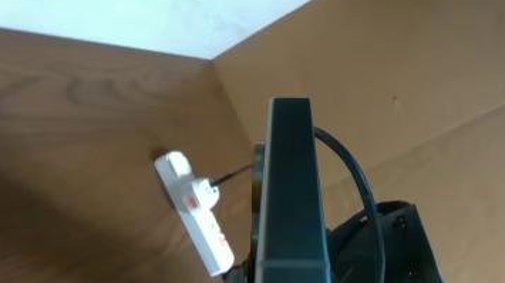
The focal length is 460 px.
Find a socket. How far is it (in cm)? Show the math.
Location: (195, 211)
Opposite edges: (182, 220), (216, 202)
Size in pixels = √((216 - 182)² + (220 - 202)²) = 38 px
Real size ≈ 6.0 cm
Depth = focal length × real size / size in pixels = 460 × 6.0 / 38 = 72.6 cm
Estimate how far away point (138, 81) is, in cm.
80.7
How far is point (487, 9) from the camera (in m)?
0.965
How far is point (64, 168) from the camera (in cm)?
55.4
